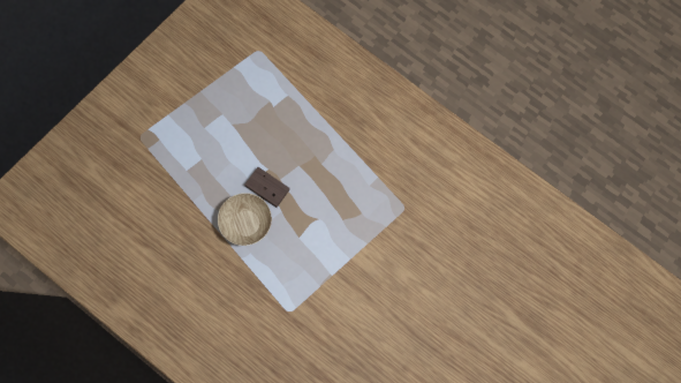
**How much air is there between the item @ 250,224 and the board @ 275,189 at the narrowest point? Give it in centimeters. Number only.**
1.8

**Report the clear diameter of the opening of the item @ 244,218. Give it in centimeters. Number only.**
8.9

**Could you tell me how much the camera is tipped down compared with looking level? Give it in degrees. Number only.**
73

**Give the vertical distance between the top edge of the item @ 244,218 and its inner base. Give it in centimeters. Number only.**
3.8

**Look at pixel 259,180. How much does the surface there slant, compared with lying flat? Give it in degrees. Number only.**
1

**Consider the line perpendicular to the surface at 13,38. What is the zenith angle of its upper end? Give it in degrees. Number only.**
90

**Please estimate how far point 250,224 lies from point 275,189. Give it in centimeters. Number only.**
7.6

